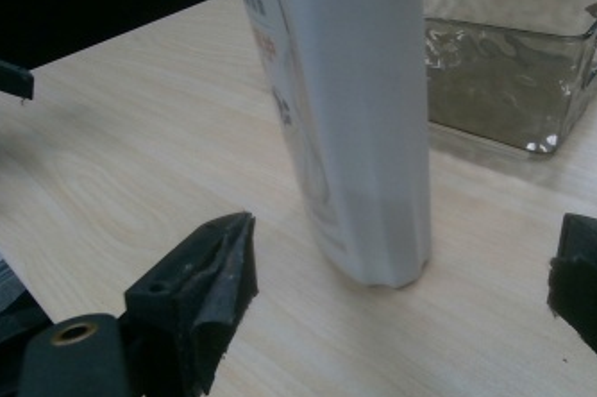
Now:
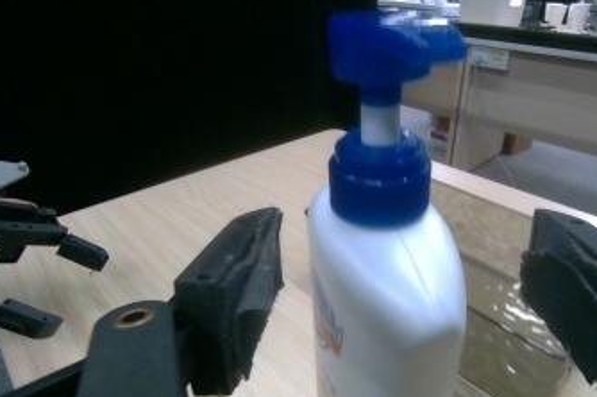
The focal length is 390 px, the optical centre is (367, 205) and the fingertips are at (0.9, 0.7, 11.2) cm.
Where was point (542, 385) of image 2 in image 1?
[554, 99]
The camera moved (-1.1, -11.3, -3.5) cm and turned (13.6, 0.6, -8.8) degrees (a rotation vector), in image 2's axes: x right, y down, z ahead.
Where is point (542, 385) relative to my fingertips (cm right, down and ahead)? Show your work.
Same point in image 1: (554, 99)
Lens distortion: small
Corrected for the turn = (554, 99) rotated by (-13.6, -0.6, 8.8) degrees = (551, 222)
Disparity in y = 222 - 385 = -163 px
Pixels from centre = 222 - 205 = 17 px
Depth = (focal length · move down - pixels from centre · move ahead) / disparity = (390 · (-11.3) - 17 · (-3.5)) / (-163) = (-4407 - (-59.5)) / (-163) = -4347.5 / (-163) = 26.7 cm
Right of the camera = (x - centre x) · depth / focal length = (542 - 367) · 26.7 / 390 = 12.0 cm
Down from the camera = (y - centre y) · depth / focal length = (385 - 205) · 26.7 / 390 = 12.3 cm
Offset = (right, down, depth) - fingertips = (12.0, 12.3, 26.7) - (0.9, 0.7, 11.2) = (11.1, 11.6, 15.5) cm
Would closing now pinch that exact spot? no
